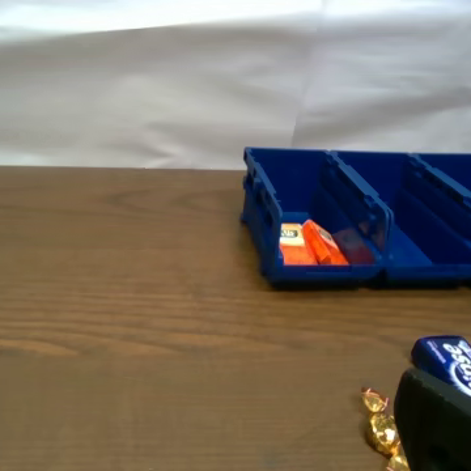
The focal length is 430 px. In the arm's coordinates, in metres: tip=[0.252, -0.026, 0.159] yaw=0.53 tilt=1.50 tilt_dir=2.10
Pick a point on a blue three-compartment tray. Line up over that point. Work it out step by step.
Blue three-compartment tray: pixel (431, 216)
Where the gripper would land: below the image
Offset right in the image ≈ 0.250 m
Offset up in the image ≈ 0.346 m
Image right, in the arm's axes = (cos(yaw), sin(yaw)) = (cos(0.53), sin(0.53)) = (0.863, 0.506)
Image up, in the arm's axes = (-sin(yaw), cos(yaw)) = (-0.506, 0.863)
Move = offset right * image right + offset up * image up = 0.250 * (0.863, 0.506) + 0.346 * (-0.506, 0.863) = (0.041, 0.425) m
Goal = tip + move = (0.252, -0.026) + (0.041, 0.425) = (0.293, 0.399) m
Distance to move = sqrt(0.041^2 + 0.425^2) = 0.427 m
Lined up to begin with (within 0.02 m)? 0.427 >= 0.02, so no
